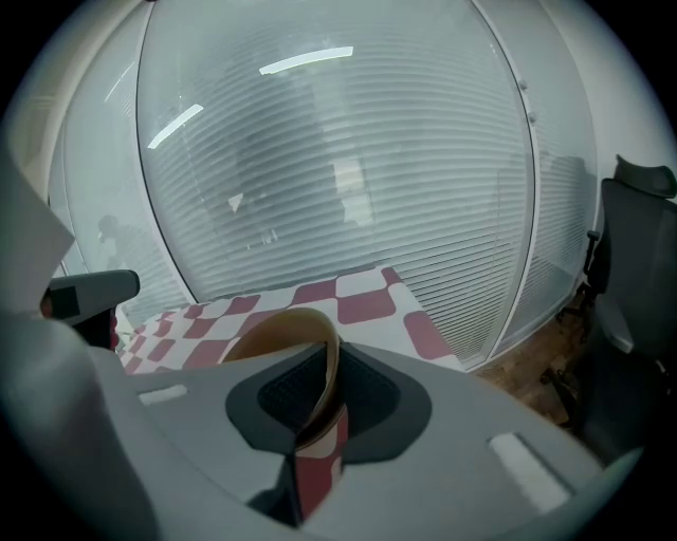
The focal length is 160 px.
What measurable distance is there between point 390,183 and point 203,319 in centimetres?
49.7

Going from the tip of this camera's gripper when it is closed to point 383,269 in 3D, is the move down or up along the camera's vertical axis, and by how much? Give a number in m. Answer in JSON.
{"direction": "up", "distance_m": 0.049}

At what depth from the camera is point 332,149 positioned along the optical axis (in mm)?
255

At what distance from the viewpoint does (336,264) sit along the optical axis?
358mm

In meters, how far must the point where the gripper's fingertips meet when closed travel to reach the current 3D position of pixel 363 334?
0.093

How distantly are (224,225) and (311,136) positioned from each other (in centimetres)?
26.3

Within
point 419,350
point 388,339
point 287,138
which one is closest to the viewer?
point 419,350

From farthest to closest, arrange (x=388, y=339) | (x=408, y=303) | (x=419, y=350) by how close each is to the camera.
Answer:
(x=408, y=303) > (x=388, y=339) > (x=419, y=350)

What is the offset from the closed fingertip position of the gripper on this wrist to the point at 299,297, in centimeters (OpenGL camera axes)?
(-6.6, -0.3, -19.0)

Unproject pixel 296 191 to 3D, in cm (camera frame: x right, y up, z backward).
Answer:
(-8.1, 14.9, -28.9)

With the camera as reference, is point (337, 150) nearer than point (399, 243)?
Yes

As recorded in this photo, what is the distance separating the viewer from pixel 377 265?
1.175 feet

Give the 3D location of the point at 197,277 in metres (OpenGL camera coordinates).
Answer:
(-0.401, -0.027, -0.367)

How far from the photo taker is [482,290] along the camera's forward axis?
0.393m

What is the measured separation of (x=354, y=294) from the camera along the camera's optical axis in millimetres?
264

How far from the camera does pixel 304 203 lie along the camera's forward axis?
0.299m

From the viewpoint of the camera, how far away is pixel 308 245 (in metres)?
0.339

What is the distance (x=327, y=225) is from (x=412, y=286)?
257mm

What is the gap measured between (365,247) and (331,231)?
0.265ft

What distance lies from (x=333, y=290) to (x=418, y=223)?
0.229 m

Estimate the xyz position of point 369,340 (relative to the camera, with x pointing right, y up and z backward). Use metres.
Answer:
(0.037, -0.086, -0.176)

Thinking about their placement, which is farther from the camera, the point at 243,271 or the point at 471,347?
the point at 471,347

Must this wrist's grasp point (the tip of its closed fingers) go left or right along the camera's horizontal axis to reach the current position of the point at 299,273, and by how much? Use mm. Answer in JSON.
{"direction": "left", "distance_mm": 83}

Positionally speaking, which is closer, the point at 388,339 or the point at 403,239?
the point at 388,339

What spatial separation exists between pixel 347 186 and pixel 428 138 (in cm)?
19.5

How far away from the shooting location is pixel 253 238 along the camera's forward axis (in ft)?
1.077

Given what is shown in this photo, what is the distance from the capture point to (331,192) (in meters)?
0.291
